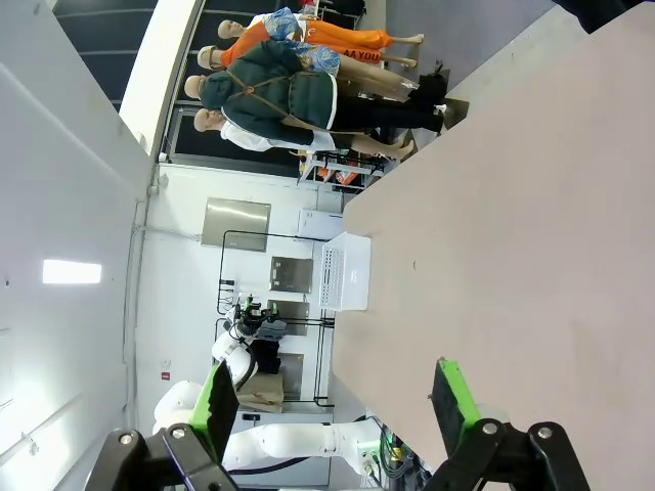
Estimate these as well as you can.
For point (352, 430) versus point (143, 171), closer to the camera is point (352, 430).
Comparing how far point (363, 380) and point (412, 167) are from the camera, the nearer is point (412, 167).
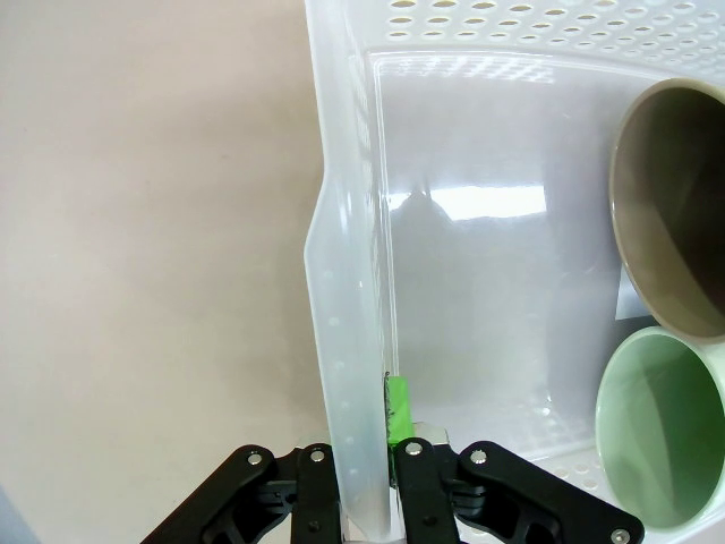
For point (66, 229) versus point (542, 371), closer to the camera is point (66, 229).
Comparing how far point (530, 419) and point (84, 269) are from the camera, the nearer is point (84, 269).
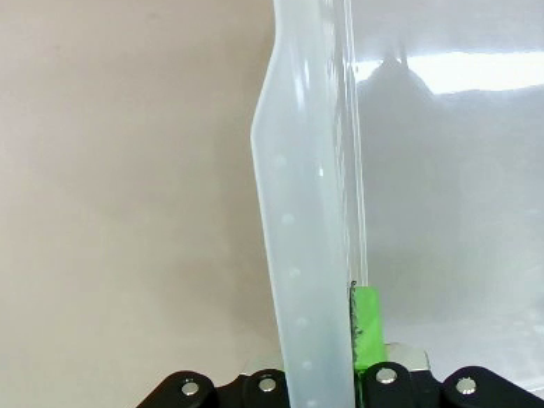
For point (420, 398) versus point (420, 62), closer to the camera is point (420, 398).
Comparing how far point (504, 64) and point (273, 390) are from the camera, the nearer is point (273, 390).
